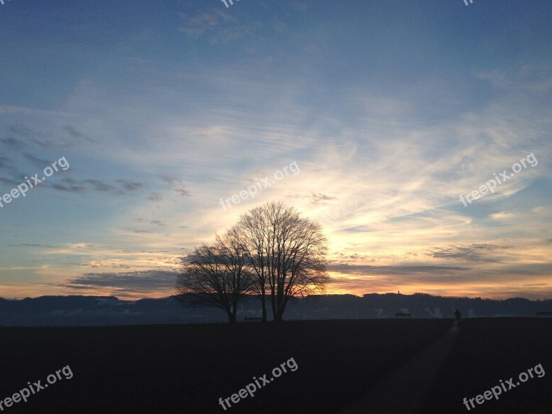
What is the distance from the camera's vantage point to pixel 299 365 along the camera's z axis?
842 inches

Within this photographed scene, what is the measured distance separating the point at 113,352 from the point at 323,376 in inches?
486

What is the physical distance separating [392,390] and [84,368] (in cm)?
1334

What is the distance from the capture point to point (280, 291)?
61.9 meters

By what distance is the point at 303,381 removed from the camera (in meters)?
17.9

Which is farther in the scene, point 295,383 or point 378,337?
point 378,337

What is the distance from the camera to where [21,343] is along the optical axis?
28.8 m

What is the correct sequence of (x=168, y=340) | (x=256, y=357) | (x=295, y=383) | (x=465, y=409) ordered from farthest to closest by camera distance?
(x=168, y=340)
(x=256, y=357)
(x=295, y=383)
(x=465, y=409)

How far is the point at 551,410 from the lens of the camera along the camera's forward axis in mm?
13994

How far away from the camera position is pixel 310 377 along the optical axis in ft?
60.8

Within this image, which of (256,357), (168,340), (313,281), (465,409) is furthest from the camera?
(313,281)

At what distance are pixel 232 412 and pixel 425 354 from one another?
629 inches

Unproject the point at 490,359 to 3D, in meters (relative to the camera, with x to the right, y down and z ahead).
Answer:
(11.67, 8.34, 23.94)

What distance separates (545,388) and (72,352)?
2307cm

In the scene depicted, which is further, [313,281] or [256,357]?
[313,281]

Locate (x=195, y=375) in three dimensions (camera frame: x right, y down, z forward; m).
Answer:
(-3.39, 7.09, 18.52)

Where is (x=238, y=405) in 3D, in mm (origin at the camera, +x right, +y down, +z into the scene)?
(-1219, 6533, 14472)

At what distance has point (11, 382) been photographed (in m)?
16.9

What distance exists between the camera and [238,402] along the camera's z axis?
48.3 ft

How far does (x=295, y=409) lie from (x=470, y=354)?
52.6 ft

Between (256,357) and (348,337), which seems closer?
(256,357)

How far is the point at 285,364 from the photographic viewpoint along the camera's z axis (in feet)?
69.2

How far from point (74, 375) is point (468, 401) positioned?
15.2 meters
